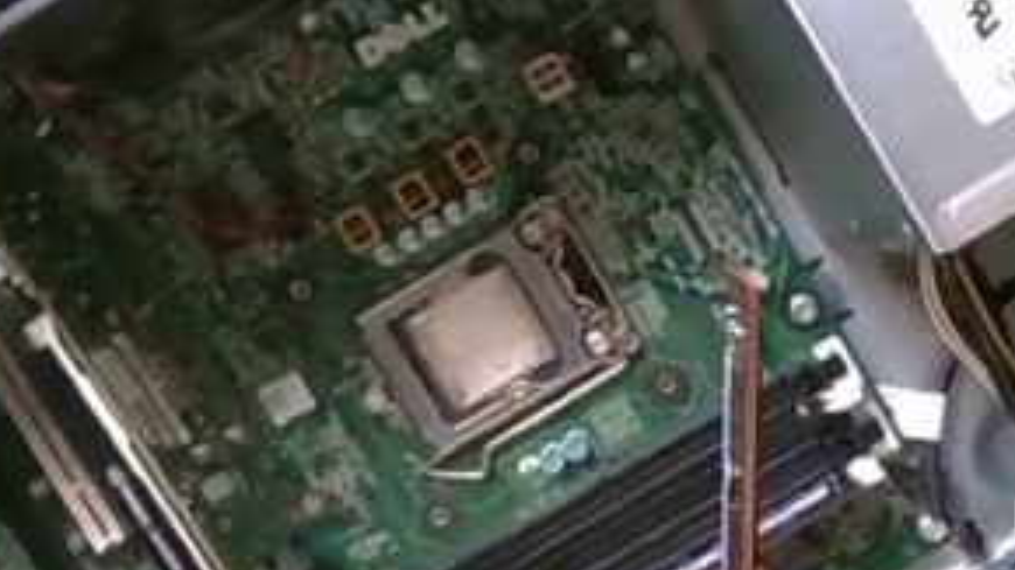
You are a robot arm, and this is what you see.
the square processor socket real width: 3 in
